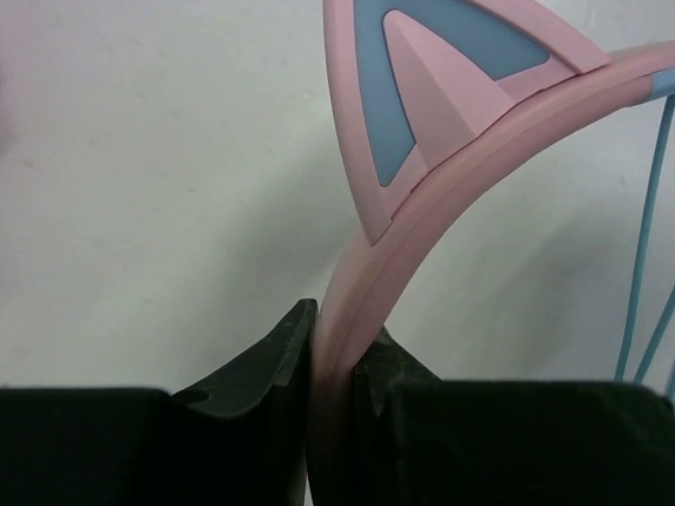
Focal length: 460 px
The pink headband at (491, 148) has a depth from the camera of 8.2 cm.
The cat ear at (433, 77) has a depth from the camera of 8.3 cm.
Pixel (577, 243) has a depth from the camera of 24.0 cm.
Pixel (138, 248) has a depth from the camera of 23.7 cm.
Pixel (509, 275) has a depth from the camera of 24.2 cm.
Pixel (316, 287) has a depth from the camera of 24.2 cm.
